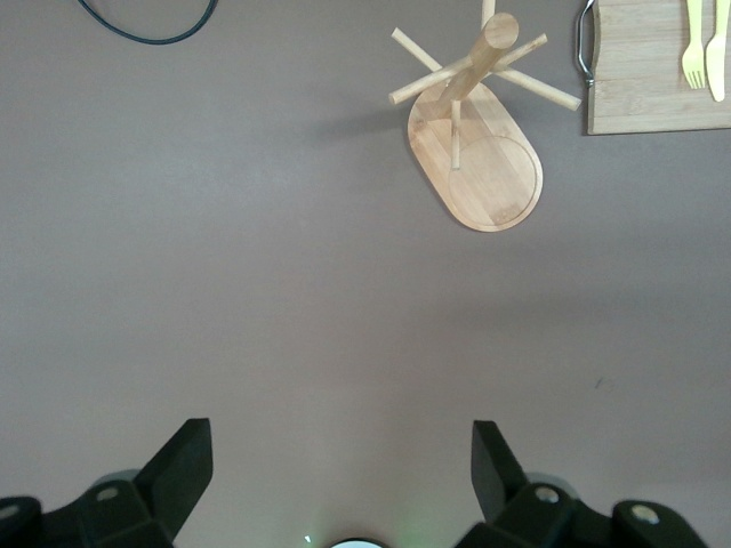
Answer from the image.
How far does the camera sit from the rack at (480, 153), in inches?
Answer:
23.4
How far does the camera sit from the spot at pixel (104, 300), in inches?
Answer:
25.5
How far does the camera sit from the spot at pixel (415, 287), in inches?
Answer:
25.1
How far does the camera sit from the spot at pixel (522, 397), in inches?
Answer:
26.2
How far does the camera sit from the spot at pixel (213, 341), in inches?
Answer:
25.8
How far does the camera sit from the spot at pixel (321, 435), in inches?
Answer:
26.8
